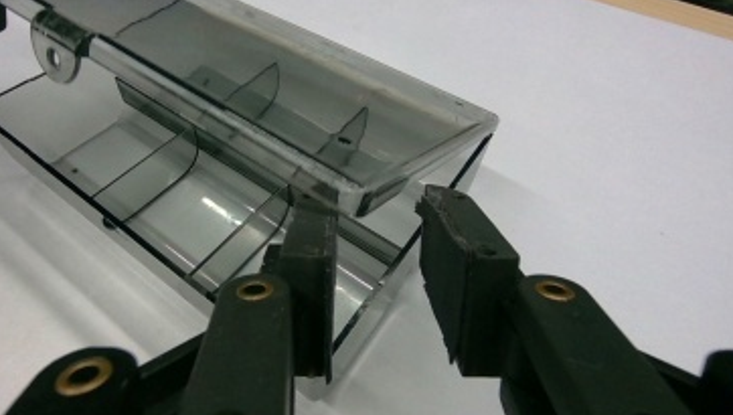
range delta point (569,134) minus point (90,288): 75 millimeters.
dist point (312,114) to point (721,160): 234 millimeters.
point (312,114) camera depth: 147 millimeters.
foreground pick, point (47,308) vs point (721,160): Point (47,308).
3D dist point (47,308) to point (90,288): 17 millimeters.
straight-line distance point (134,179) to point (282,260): 143 millimeters.
